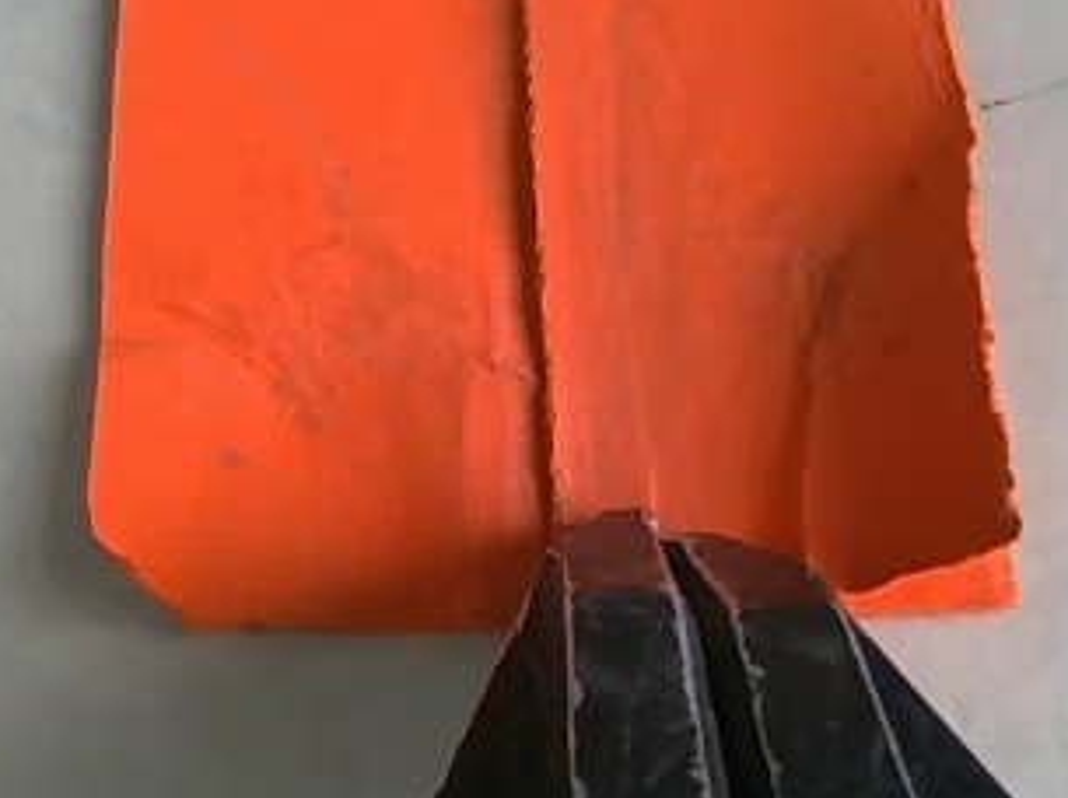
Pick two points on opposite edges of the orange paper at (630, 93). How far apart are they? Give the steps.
True span ≈ 7.4 cm
Opposite edges: (115, 114), (962, 81)
Span in the image = √((962 - 115)² + (114 - 81)²) = 848 px
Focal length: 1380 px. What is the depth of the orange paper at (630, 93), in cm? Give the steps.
Depth = focal length · true span / span in the image = 1380 · 7.4 / 848 = 12.0 cm
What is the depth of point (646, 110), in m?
0.120
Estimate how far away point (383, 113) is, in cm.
11.8
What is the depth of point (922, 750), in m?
0.070
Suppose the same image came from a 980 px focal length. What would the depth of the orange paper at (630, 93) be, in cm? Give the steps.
Depth = focal length · true span / span in the image = 980 · 7.4 / 848 = 8.6 cm
